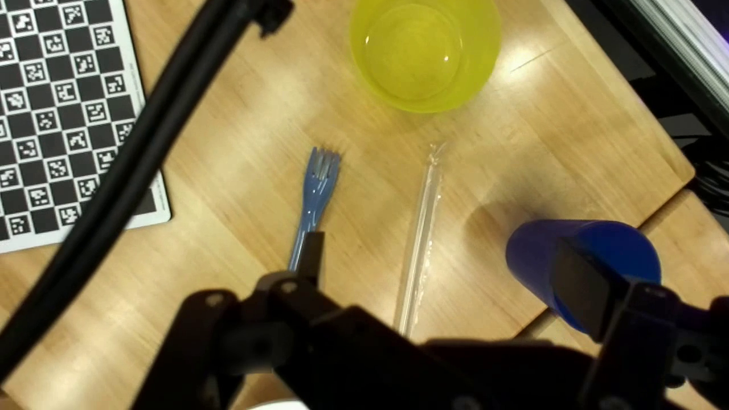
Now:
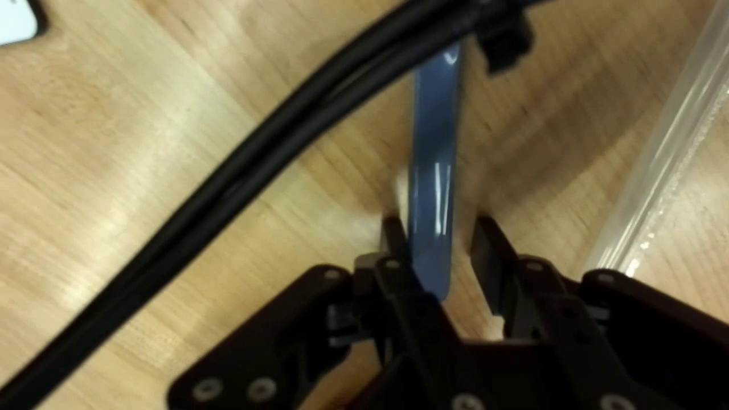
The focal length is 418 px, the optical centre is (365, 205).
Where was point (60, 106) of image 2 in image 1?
[167, 248]
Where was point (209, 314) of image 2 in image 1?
hidden
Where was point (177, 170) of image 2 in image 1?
[213, 274]
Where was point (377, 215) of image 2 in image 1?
hidden
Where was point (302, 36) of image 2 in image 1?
[271, 219]
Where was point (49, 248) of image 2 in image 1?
[141, 317]
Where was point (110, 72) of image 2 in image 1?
[192, 234]
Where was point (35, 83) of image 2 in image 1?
[159, 239]
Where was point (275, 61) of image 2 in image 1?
[259, 228]
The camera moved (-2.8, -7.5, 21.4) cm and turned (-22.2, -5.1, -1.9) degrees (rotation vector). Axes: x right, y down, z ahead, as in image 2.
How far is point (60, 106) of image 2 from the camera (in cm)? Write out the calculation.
Same point in image 1: (167, 248)
Lens distortion: small
With the camera's turn undone = (167, 248) rotated by (22.2, 5.1, 1.9) degrees = (206, 78)
Parallax in x = 206 - 60 = 146 px
Pixels from centre = 206 - 365 = -159 px
Depth = (focal length * move right - pixels from centre * move ahead) / parallax = (418 * (-2.8) - (-159) * 21.4) / 146 = (-1170.4 - (-3402.6)) / 146 = 2232.2 / 146 = 15.3 cm
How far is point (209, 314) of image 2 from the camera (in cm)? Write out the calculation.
Same point in image 1: hidden, so can't triangulate
Depth ≈ 19.5 cm
